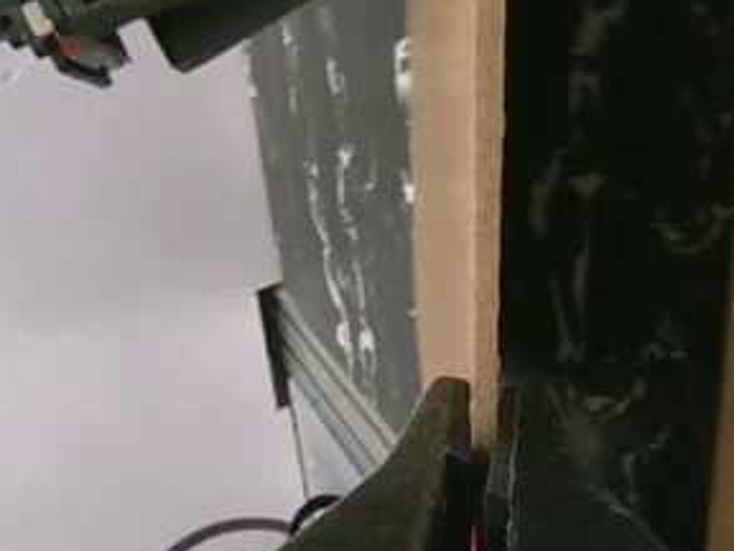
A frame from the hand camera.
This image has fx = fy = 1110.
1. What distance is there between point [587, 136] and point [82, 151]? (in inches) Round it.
about 17 in
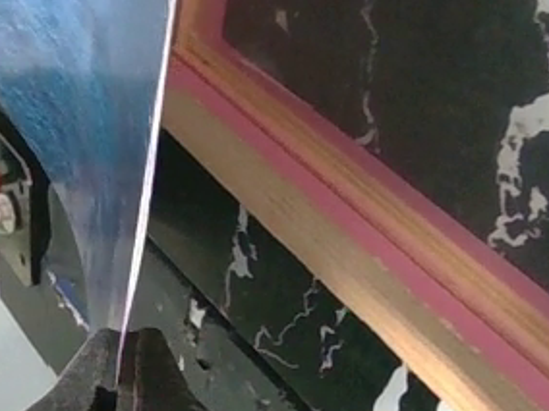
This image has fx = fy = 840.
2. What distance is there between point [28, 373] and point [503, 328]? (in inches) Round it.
about 13 in
